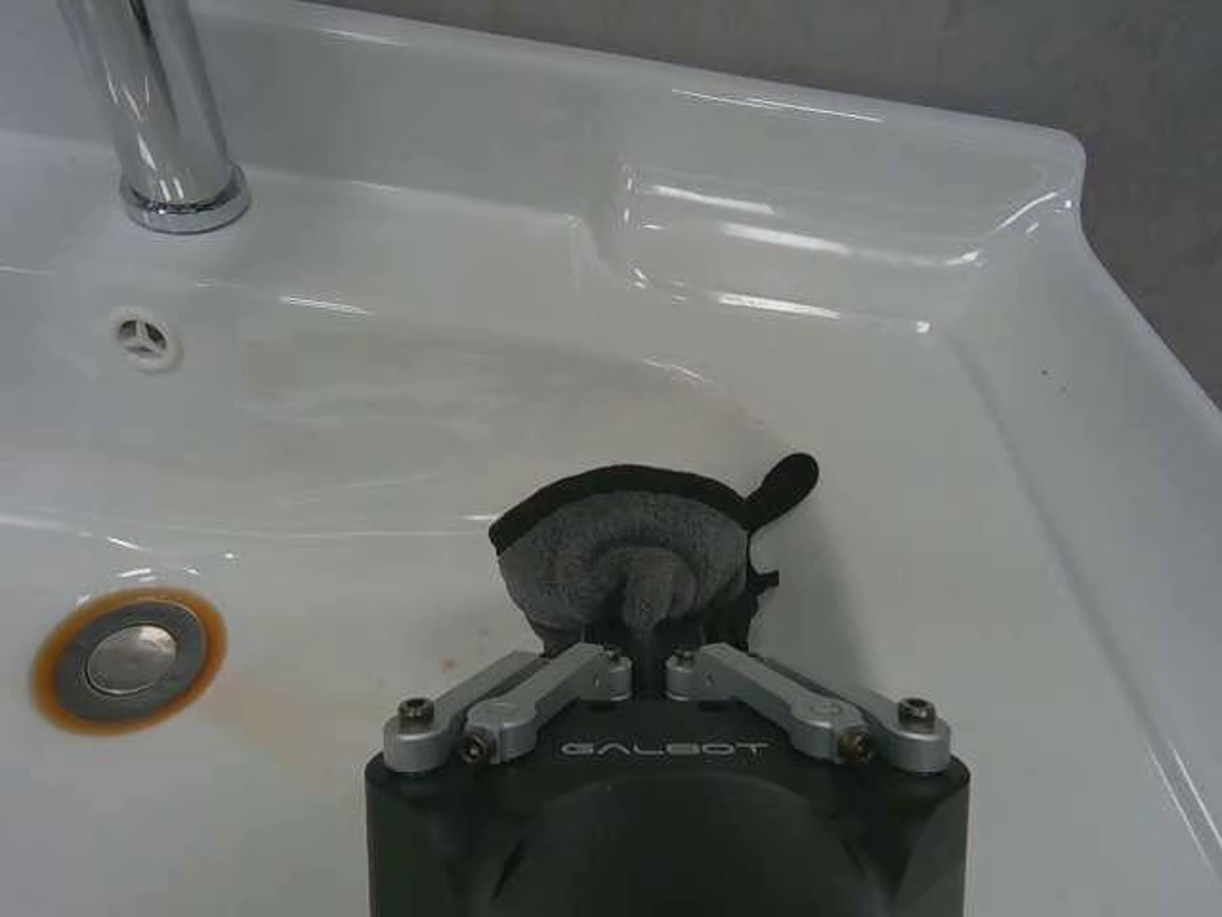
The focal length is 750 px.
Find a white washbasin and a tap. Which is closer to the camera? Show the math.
White washbasin: at (520, 266), depth ≈ 32.8 cm
Tap: at (180, 182), depth ≈ 29.1 cm
Compare the depths: 29.1 < 32.8
Closer: tap
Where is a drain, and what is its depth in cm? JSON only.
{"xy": [146, 339], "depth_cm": 29.6}
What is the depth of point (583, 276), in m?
0.333
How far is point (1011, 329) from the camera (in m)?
0.334
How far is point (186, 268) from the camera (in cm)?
29.0
